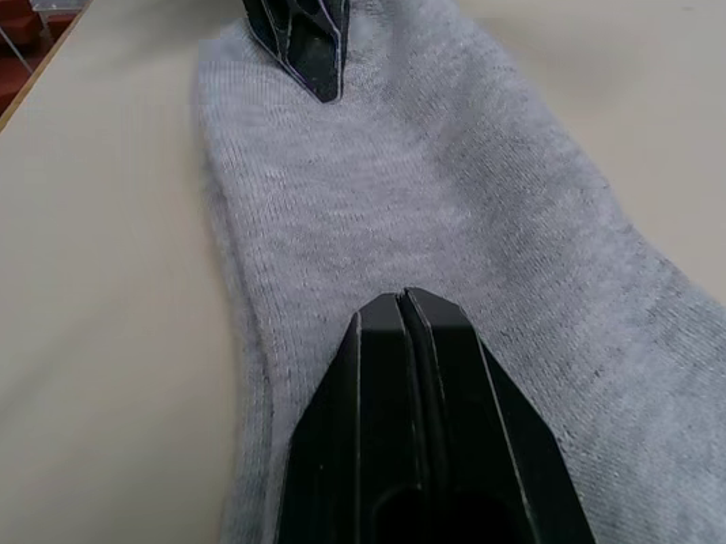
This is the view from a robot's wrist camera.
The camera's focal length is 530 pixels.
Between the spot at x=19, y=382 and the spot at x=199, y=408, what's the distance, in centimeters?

Roughly 3.8 cm in a straight line.

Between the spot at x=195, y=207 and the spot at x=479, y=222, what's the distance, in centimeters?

Roughly 6.5 cm in a straight line.

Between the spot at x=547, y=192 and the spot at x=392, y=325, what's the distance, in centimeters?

Roughly 4.9 cm in a straight line.

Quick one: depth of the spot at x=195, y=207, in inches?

The depth is 4.9 in.

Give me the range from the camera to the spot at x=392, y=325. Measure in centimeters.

Roughly 7.4 cm.

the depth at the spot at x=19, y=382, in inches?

4.0 in from the camera.

